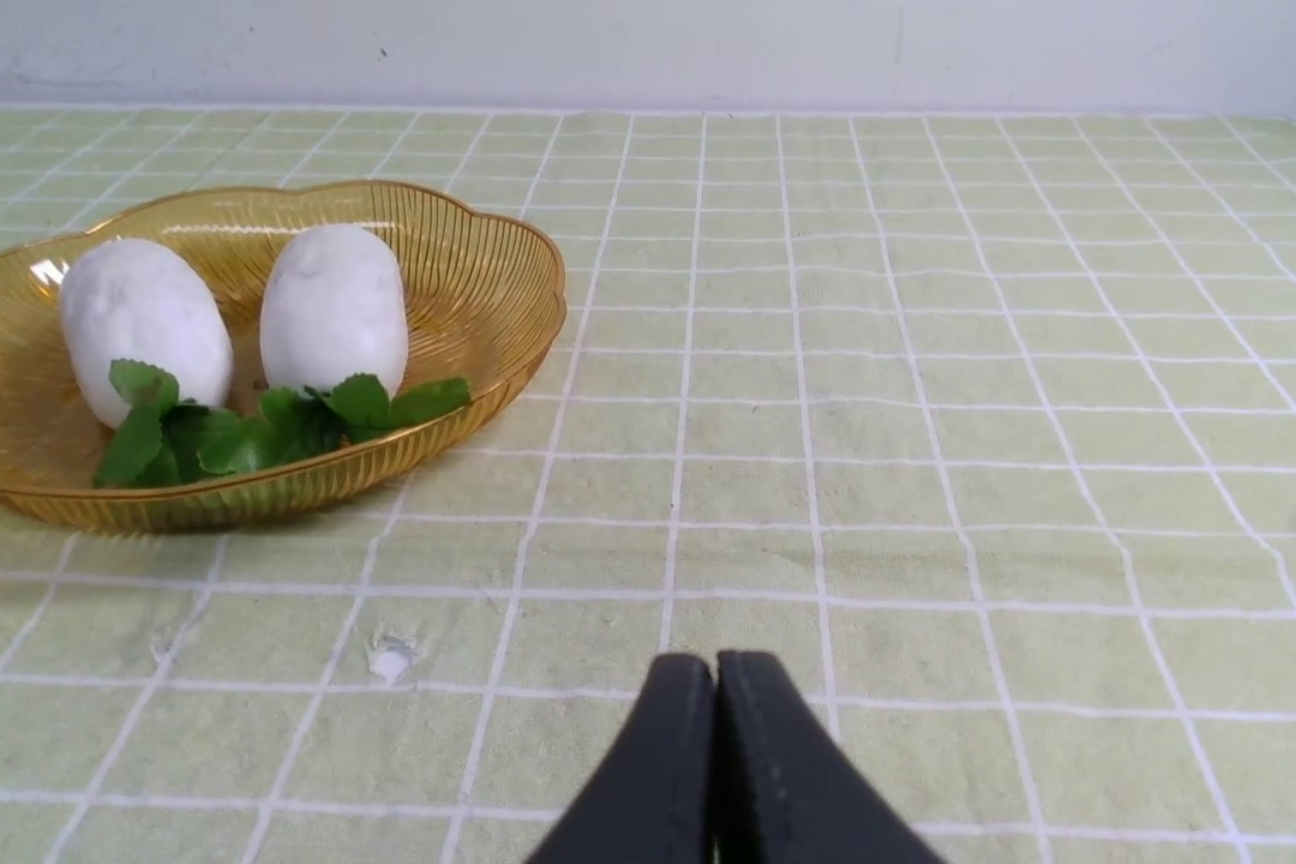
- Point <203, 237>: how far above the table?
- 0.9 in
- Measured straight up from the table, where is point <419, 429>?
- 1.4 in
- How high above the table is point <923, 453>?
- 0.0 in
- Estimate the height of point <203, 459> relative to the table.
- 1.2 in
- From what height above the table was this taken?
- 9.1 in
